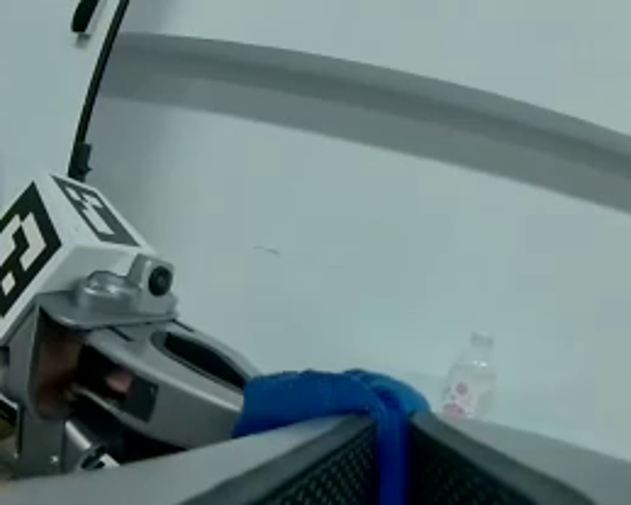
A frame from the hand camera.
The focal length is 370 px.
Query: camera distance: the surface at x=176, y=252 less than the surface at x=274, y=1?
Result: Nope
Query: Does the surface at x=544, y=115 appear deeper in the image than the surface at x=115, y=315?
Result: Yep
Query: With the surface at x=427, y=8 as zero, what's the depth of the surface at x=332, y=284, in centimeters?
Result: About 24.7 cm
Query: Camera-to-surface at x=125, y=179 range, in centimeters?
Result: About 106.5 cm
Query: How far is the surface at x=544, y=115 to the surface at x=115, y=315, in centimeters?
Result: About 90.6 cm
Query: How long would a straight line from the surface at x=125, y=179 to the surface at x=332, y=284 be, in centimeters?
Result: About 68.5 cm
